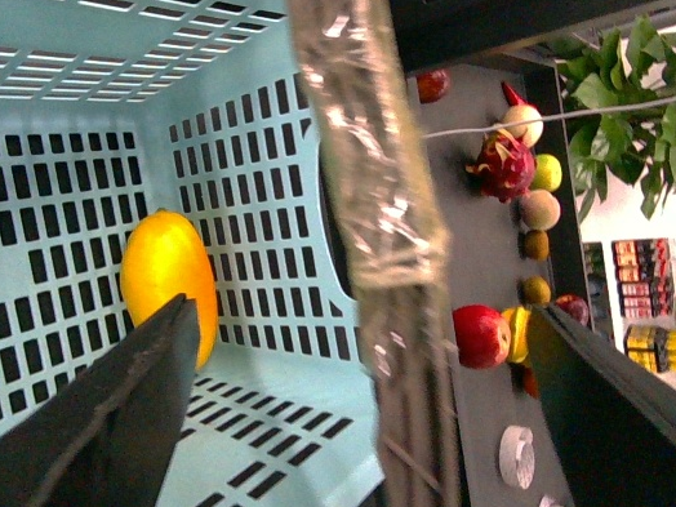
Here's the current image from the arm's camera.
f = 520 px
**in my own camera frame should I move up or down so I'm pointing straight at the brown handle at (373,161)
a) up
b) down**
a) up

